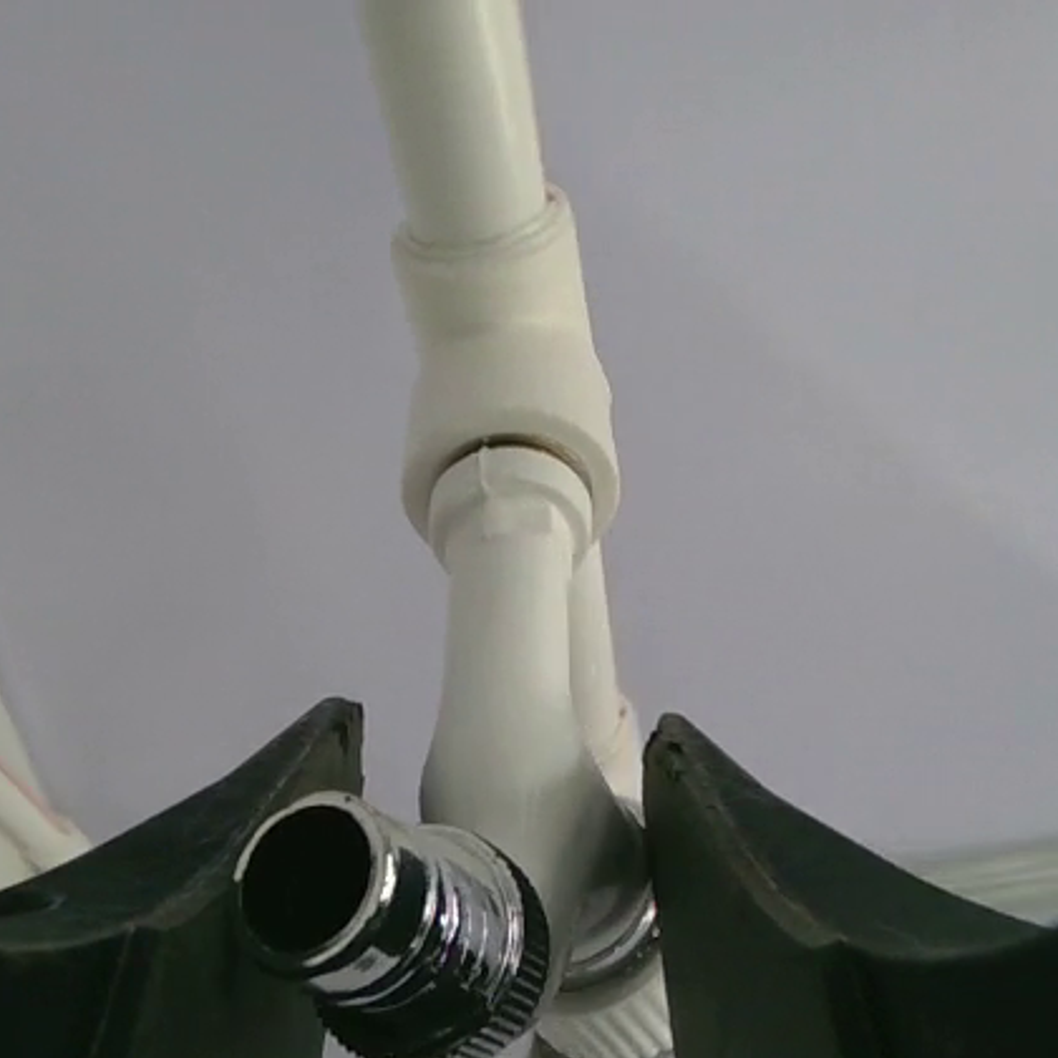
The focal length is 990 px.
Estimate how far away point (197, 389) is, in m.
0.562
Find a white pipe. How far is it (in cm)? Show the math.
Location: (447, 56)
Edges: (389, 126), (533, 106)
Apparent size = √((533 - 389)² + (126 - 106)²) = 145 px
True size ≈ 2.4 cm
Distance = focal length · true size / apparent size = 990 · 2.4 / 145 = 16.4 cm
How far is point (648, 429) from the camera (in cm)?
57.1
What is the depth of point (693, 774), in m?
0.111
